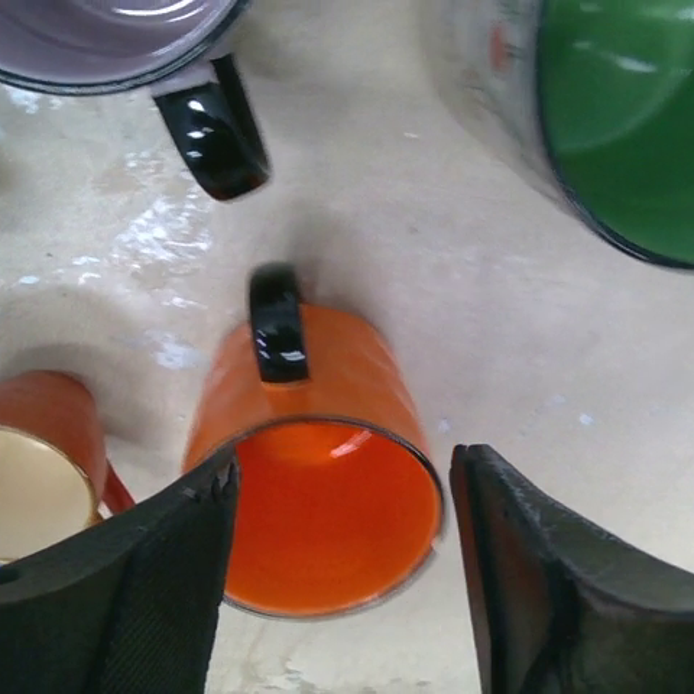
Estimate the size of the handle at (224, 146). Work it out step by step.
Actual span ≈ 2.7 cm
Endpoints: (197, 86), (246, 192)
Span in pixels = √((246 − 197)² + (192 − 86)²) = 117 px
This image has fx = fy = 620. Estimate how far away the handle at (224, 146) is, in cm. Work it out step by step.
Distance from the camera = focal length × actual span / span in pixels = 620 × 2.7 / 117 = 14.3 cm
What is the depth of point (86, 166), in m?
0.213
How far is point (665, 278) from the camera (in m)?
0.269
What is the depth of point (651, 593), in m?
0.065
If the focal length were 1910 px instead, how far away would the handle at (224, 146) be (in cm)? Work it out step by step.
Distance from the camera = focal length × actual span / span in pixels = 1910 × 2.7 / 117 = 44.1 cm
